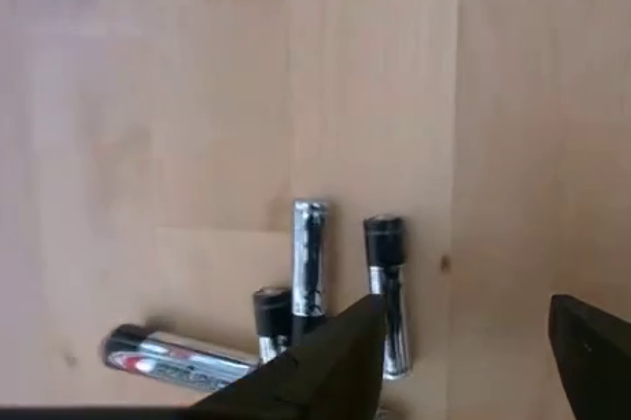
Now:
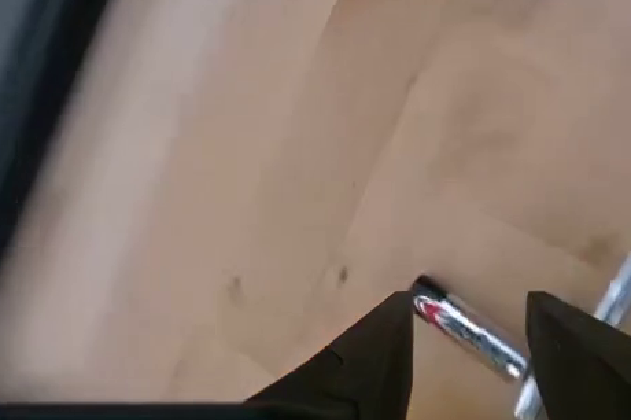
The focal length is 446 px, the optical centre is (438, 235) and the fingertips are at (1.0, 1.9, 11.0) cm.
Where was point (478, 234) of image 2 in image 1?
[161, 254]
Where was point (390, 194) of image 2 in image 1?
[66, 252]
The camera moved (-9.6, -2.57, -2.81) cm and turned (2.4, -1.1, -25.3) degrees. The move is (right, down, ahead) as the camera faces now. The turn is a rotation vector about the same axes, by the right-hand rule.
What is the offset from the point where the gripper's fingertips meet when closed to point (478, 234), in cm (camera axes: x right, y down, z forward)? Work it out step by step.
In image 1: (161, 254)
Lens distortion: small
Without the rotation = (161, 254) rotated by (-2.4, 1.1, 25.3) degrees = (187, 155)
Disparity in x = 187 − 478 = -291 px
Pixels from centre = 187 − 438 = -251 px
Depth = (focal length × move right − pixels from centre × move ahead) / disparity = (446 × (-9.6) − (-251) × (-2.81)) / (-291) = (-4281.6 − 705.31) / (-291) = -4986.91 / (-291) = 17.1 cm
Right of the camera = (x − centre x) × depth / focal length = (478 − 438) × 17.1 / 446 = 1.5 cm
Down from the camera = (y − centre y) × depth / focal length = (234 − 235) × 17.1 / 446 = 0.0 cm
Offset = (right, down, depth) − fingertips = (1.5, 0.0, 17.1) − (1.0, 1.9, 11.0) = (0.5, -1.9, 6.1) cm
Between the fingers? no
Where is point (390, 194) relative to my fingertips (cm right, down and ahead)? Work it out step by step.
In image 1: (66, 252)
Lens distortion: small
Without the rotation = (66, 252) rotated by (-2.4, 1.1, 25.3) degrees = (106, 114)
Disparity in x = 106 − 390 = -284 px
Pixels from centre = 106 − 438 = -332 px
Depth = (focal length × move right − pixels from centre × move ahead) / disparity = (446 × (-9.6) − (-332) × (-2.81)) / (-284) = (-4281.6 − 932.92) / (-284) = -5214.52 / (-284) = 18.4 cm
Right of the camera = (x − centre x) × depth / focal length = (390 − 438) × 18.4 / 446 = -2.0 cm
Down from the camera = (y − centre y) × depth / focal length = (194 − 235) × 18.4 / 446 = -1.7 cm
Offset = (right, down, depth) − fingertips = (-2.0, -1.7, 18.4) − (1.0, 1.9, 11.0) = (-3.0, -3.6, 7.4) cm
Between the fingers? no
